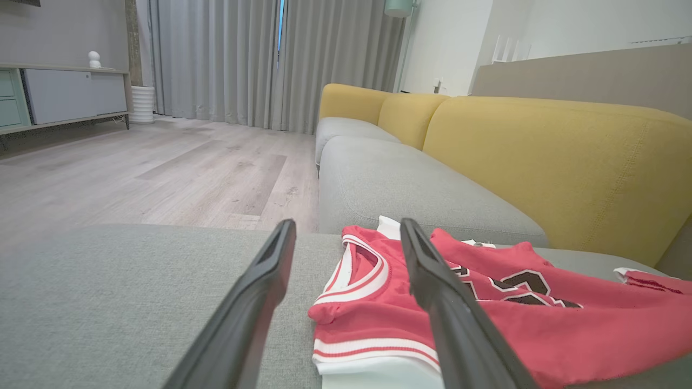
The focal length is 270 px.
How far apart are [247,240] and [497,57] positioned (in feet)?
6.201

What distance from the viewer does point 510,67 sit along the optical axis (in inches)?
54.51

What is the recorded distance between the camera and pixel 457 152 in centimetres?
123.7

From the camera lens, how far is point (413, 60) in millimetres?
2784

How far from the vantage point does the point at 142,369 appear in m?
0.183

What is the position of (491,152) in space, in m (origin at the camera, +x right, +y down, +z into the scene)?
(0.551, -0.207, 0.998)

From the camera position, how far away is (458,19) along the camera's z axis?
6.296 feet

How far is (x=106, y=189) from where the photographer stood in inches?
47.65

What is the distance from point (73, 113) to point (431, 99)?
7.766 ft

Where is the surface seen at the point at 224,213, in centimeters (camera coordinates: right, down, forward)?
(-54.7, 2.7, 117.8)

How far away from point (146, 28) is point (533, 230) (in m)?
3.971

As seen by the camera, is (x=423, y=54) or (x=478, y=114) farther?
(x=423, y=54)

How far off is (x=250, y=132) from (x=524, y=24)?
8.574ft

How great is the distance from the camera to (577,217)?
65.7 cm

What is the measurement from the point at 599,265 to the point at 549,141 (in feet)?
1.419

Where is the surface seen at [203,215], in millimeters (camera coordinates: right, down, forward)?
(-615, 35, 1132)

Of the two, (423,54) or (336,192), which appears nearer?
(336,192)

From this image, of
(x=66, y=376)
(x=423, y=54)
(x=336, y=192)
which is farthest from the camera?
(x=423, y=54)

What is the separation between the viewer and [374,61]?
3.262 m

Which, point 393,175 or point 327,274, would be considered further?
point 393,175

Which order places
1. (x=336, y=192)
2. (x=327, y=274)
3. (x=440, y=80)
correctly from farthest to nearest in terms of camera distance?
(x=440, y=80)
(x=336, y=192)
(x=327, y=274)

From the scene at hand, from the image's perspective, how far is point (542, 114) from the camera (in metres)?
0.815

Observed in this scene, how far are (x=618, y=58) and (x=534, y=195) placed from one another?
611mm
